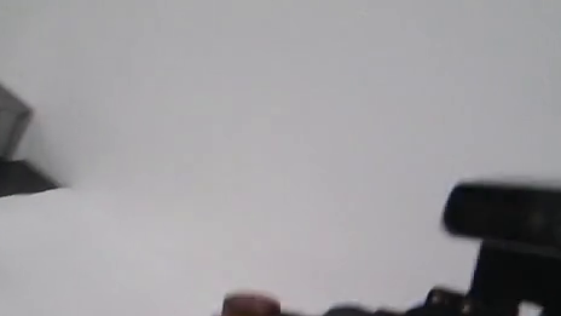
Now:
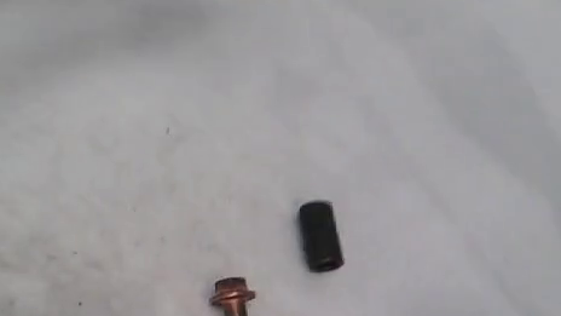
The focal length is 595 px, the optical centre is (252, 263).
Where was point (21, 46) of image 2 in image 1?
out of view
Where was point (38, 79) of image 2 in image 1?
out of view
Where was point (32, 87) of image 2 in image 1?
out of view
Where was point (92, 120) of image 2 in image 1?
out of view
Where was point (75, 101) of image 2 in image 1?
out of view
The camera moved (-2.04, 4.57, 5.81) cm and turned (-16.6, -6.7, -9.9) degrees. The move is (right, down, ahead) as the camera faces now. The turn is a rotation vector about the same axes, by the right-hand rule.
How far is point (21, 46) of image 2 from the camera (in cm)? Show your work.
In image 1: out of view, so can't triangulate
Depth by eye ≈ 31.4 cm
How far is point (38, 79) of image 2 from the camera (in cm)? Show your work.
In image 1: out of view, so can't triangulate
Depth by eye ≈ 30.9 cm
